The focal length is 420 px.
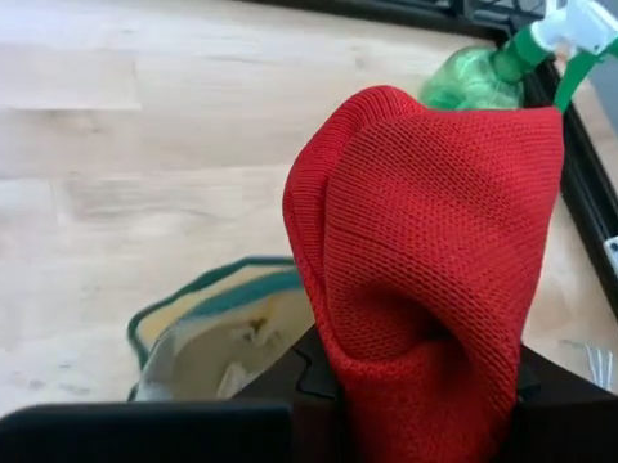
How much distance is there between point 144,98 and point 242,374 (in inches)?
7.88

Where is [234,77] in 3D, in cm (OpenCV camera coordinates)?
(-5.8, -12.1, 33.6)

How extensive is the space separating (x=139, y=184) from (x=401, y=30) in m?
0.320

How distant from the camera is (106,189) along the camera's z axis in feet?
0.889

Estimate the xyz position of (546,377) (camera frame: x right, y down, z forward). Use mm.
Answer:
(36, 22, 59)

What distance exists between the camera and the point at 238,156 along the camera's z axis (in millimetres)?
313

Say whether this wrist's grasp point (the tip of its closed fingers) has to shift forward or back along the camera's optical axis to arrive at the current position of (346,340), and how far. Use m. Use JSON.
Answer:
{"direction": "back", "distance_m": 0.041}

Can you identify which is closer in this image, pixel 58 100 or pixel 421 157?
pixel 421 157

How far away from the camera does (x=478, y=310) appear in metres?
0.057

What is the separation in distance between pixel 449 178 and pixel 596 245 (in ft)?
1.505

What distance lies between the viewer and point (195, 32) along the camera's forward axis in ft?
1.106

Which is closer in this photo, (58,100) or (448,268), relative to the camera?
(448,268)

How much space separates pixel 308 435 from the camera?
42mm

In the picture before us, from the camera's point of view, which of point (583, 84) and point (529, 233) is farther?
point (583, 84)

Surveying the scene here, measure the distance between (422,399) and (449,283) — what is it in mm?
19

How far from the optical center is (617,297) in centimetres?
40.8

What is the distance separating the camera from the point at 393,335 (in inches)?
2.53

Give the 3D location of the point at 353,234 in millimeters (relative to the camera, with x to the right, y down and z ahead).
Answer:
(7, 1, 66)

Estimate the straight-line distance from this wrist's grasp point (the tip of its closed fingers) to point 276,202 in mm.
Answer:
212

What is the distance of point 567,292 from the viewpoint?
39.6 cm

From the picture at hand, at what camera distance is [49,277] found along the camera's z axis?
24.3 cm

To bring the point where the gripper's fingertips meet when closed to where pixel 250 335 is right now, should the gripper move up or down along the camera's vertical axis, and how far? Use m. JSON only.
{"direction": "down", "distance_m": 0.044}

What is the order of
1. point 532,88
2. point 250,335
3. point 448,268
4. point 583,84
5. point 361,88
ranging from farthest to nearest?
point 583,84, point 532,88, point 361,88, point 250,335, point 448,268

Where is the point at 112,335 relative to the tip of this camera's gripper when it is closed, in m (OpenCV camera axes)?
(-0.130, 0.038, 0.136)

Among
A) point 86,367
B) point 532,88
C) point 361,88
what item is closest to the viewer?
point 86,367

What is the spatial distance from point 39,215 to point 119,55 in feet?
0.421

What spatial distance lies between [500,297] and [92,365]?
23.7cm
